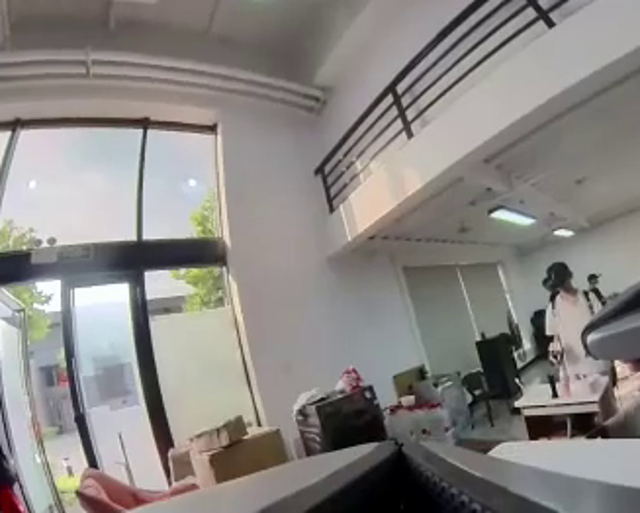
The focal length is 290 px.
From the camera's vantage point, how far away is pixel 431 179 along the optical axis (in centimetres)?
239.1

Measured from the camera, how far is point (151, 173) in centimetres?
355.8

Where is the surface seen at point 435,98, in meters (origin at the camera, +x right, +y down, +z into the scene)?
(1.016, -1.535, 2.536)

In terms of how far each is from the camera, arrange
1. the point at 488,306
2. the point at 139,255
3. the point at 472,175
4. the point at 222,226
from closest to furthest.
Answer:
the point at 472,175
the point at 139,255
the point at 222,226
the point at 488,306

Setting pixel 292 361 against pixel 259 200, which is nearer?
pixel 292 361

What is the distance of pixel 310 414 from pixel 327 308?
1.552 metres

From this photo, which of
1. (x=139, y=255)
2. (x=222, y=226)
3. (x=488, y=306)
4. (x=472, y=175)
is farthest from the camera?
(x=488, y=306)

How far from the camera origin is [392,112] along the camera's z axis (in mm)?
3140

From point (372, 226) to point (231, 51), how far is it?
11.700 feet

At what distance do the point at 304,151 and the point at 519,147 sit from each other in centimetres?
294.8

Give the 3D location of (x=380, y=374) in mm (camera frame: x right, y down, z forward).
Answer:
(744, 1533, 3559)

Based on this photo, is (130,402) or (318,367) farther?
(318,367)

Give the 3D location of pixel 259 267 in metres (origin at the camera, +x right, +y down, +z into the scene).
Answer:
(-0.688, 0.116, 3.429)

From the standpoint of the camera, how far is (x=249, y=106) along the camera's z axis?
14.020ft

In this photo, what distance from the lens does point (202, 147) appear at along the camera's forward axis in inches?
158.20

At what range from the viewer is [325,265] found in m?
3.828

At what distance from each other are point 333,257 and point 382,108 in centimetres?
194.5

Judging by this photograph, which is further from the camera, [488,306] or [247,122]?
[488,306]

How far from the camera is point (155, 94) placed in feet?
11.839

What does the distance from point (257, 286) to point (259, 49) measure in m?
3.779

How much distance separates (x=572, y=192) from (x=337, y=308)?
12.858 feet

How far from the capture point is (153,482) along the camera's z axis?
2.297 meters

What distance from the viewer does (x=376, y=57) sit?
348.6 cm
